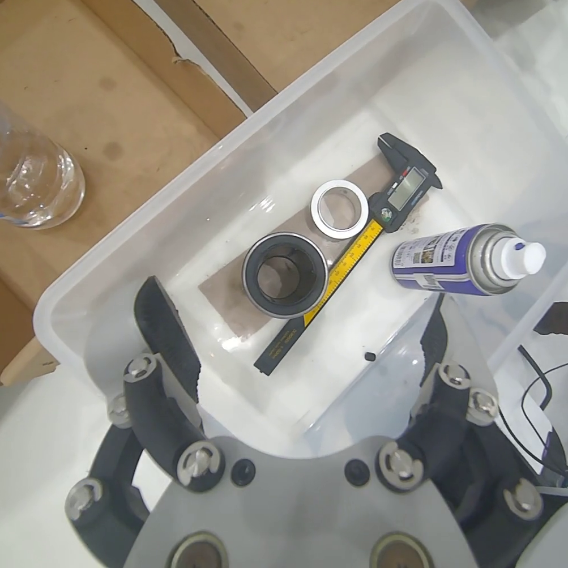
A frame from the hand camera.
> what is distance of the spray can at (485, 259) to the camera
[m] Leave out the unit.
0.149
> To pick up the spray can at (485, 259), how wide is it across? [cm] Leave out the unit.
4.0
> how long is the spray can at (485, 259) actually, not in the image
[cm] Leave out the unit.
10.8
